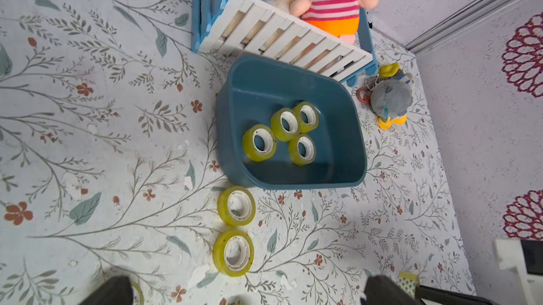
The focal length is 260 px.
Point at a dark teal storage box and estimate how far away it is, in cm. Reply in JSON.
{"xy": [266, 84], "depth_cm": 40.7}
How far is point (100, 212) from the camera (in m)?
0.262
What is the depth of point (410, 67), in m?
0.820
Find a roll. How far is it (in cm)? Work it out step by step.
Position in the image: (259, 152)
Opposite edges: (251, 128), (267, 158)
Size in the image = sqrt((267 - 251)^2 + (158 - 128)^2) = 34 px
True size ≈ 4.7 cm
Distance from the camera = focal length * true size / size in the image = 260 * 4.7 / 34 = 35.9 cm
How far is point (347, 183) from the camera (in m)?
0.381
